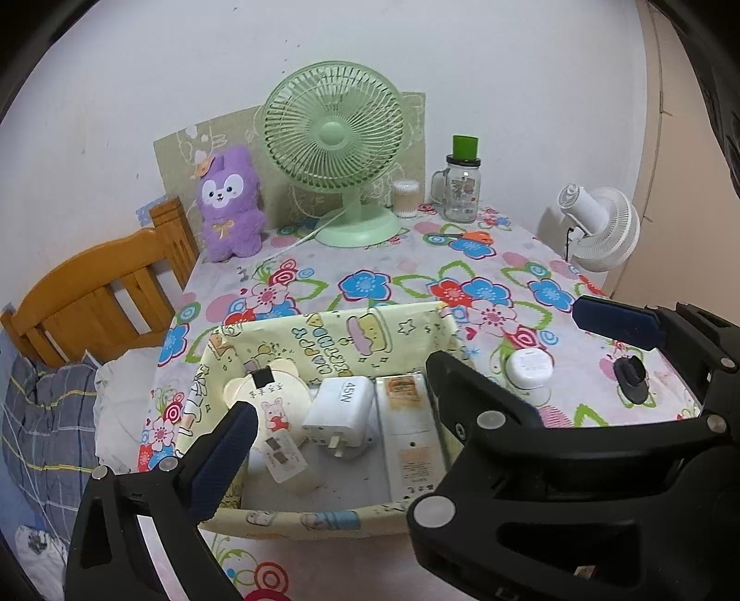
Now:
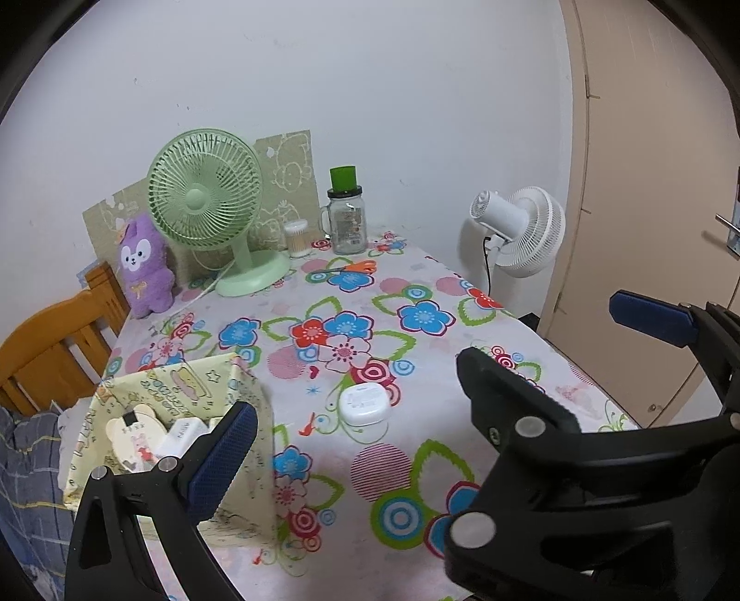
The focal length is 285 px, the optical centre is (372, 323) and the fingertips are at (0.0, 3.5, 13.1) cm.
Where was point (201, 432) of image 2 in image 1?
[370, 395]
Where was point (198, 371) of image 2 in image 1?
[390, 320]
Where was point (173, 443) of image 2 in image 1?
[335, 409]
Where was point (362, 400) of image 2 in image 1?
[533, 364]
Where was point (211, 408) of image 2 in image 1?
[381, 365]
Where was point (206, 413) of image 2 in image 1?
[371, 372]
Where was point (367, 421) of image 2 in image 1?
[534, 385]
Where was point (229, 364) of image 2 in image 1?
[435, 314]
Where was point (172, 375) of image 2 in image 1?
[349, 323]
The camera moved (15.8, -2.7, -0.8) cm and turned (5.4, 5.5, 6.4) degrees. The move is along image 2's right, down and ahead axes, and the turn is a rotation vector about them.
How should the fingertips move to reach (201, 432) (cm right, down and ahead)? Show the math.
Same point in image 1: (370, 395)
Lens distortion: too large to triangulate
Depth by eye ≈ 23.7 cm
Right of the camera ≈ -17.4 cm
Down from the camera ≈ 11.2 cm
Offset = (right, down, depth) - fingertips = (-17.4, 11.2, 23.7) - (0.0, 3.5, 13.1) = (-17.4, 7.7, 10.6) cm
Is that point where the fingertips would close? no
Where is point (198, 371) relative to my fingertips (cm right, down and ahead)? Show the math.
Same point in image 1: (390, 320)
Lens distortion: too large to triangulate
Depth by eye ≈ 23.1 cm
Right of the camera ≈ -16.5 cm
Down from the camera ≈ 4.6 cm
Offset = (right, down, depth) - fingertips = (-16.5, 4.6, 23.1) - (0.0, 3.5, 13.1) = (-16.5, 1.1, 10.0) cm
Is that point where the fingertips would close? no
